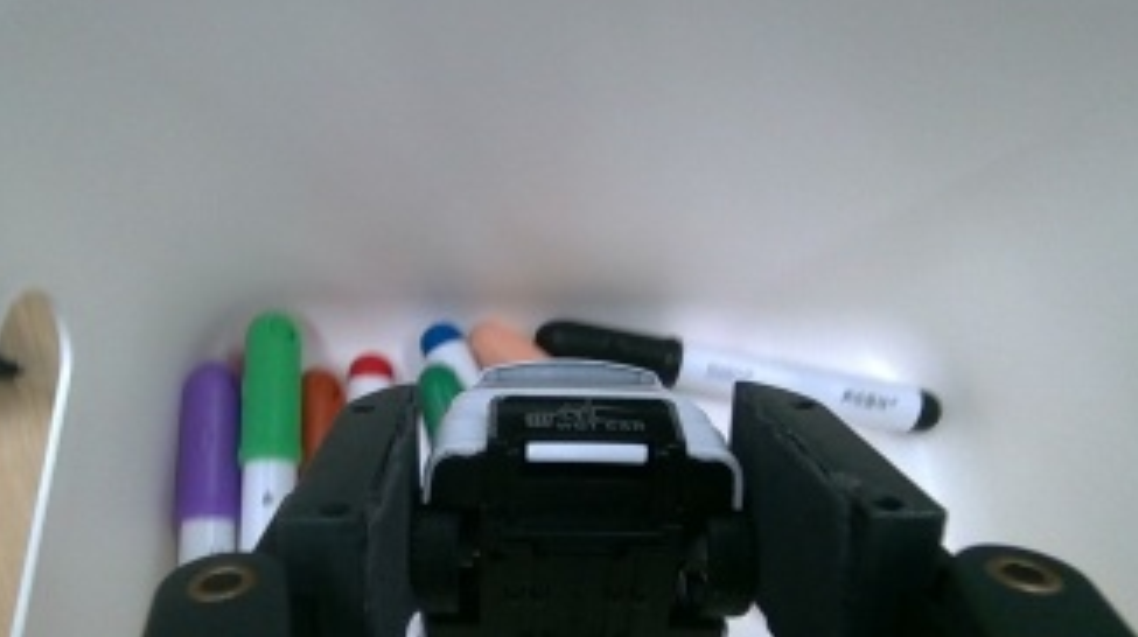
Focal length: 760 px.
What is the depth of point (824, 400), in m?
0.25
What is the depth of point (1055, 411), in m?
0.21
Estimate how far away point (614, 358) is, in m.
0.24
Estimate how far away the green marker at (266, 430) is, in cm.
20.4
